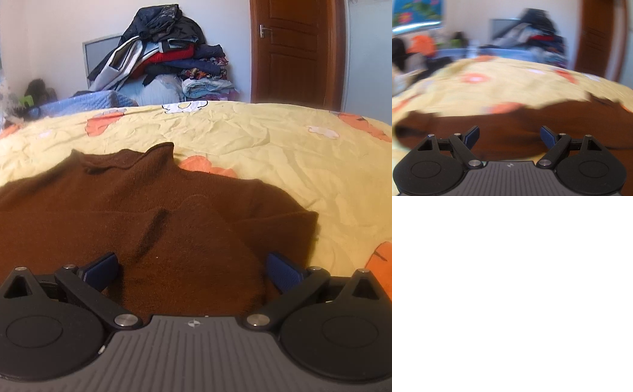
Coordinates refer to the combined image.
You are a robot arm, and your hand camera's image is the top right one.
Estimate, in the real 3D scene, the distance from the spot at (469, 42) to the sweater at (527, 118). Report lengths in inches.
107.1in
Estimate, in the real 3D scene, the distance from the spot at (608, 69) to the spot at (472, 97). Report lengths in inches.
111.7in
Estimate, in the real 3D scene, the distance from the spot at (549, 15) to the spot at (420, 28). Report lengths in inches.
93.1in
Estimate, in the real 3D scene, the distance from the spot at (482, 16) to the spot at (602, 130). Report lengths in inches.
108.7in
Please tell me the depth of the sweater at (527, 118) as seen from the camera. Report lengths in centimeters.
25.0cm
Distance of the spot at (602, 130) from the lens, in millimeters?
218mm
